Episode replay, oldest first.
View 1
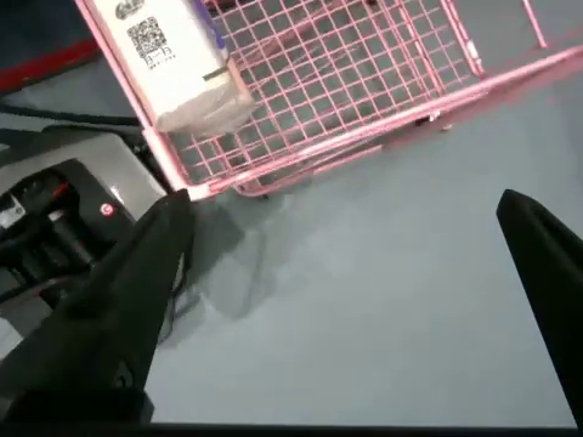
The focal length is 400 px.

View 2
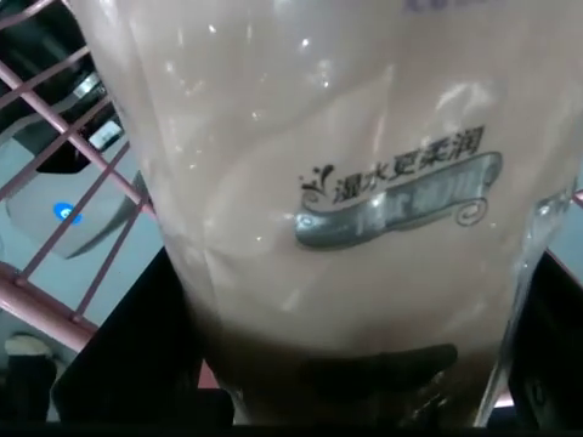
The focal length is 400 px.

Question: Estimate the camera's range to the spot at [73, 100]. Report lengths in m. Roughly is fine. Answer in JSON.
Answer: {"answer_m": 0.63}

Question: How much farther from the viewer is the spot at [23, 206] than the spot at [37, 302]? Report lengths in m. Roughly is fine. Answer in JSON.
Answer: {"answer_m": 0.62}

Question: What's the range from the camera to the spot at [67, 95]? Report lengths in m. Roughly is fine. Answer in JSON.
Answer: {"answer_m": 0.63}

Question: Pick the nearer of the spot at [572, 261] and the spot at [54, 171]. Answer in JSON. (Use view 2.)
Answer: {"answer": "spot at [54, 171]"}

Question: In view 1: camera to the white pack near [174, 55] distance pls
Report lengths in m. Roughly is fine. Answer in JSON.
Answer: {"answer_m": 0.34}

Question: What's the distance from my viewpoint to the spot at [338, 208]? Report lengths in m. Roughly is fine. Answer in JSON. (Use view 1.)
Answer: {"answer_m": 1.05}

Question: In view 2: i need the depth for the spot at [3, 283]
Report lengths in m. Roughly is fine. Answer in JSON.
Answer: {"answer_m": 0.13}

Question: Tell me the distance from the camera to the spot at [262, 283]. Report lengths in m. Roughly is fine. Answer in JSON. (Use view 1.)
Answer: {"answer_m": 1.07}

